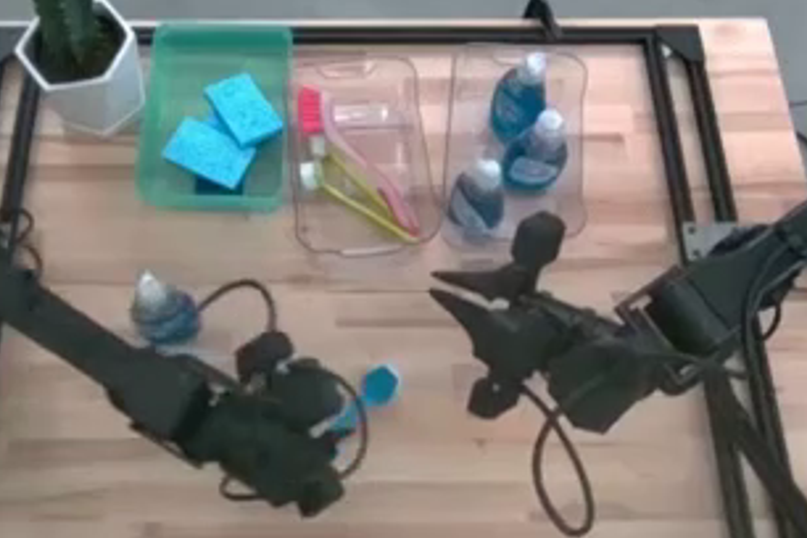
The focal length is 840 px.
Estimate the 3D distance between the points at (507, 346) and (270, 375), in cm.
30.2
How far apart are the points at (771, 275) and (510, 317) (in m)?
0.20
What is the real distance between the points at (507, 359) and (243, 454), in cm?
23.1
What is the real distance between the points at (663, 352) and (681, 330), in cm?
2.5
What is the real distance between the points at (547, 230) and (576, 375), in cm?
13.3
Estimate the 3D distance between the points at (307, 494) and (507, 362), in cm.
26.4
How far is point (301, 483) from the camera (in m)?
0.82
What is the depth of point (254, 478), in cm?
70.5
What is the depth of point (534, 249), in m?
0.71
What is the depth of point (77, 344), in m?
0.69
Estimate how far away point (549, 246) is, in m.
0.72
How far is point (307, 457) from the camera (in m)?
0.84
